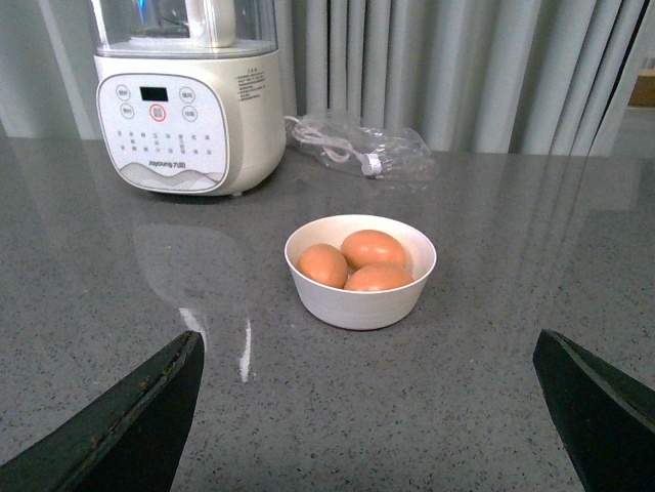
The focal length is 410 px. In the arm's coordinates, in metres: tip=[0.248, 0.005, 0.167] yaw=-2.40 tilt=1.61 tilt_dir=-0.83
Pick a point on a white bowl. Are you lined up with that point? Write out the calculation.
White bowl: pixel (360, 301)
Spot straight below the gripper: below the image
Error right in the image ≈ 0.012 m
Error up in the image ≈ 0.154 m
Image right, in the arm's axes = (cos(yaw), sin(yaw)) = (cos(-2.40), sin(-2.40)) = (-0.737, -0.675)
Image up, in the arm's axes = (-sin(yaw), cos(yaw)) = (0.675, -0.737)
Move = error right * image right + error up * image up = 0.012 * (-0.737, -0.675) + 0.154 * (0.675, -0.737) = (0.095, -0.122) m
New position = tip + move = (0.248, 0.005) + (0.095, -0.122) = (0.343, -0.117) m
Distance to move = sqrt(0.095^2 + (-0.122)^2) = 0.155 m
Lined up (within 0.02 m)? 0.155 >= 0.02, so no
